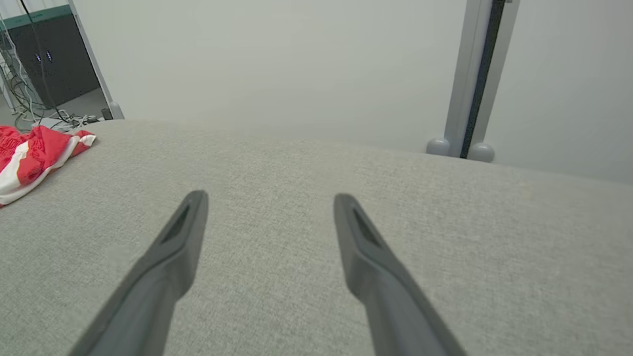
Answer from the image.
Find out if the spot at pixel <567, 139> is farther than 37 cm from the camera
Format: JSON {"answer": true}
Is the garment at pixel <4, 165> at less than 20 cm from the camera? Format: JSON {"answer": false}
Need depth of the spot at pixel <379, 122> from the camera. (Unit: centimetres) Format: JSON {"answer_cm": 65.7}
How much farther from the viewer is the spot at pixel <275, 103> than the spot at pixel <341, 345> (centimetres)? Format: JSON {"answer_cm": 55.8}
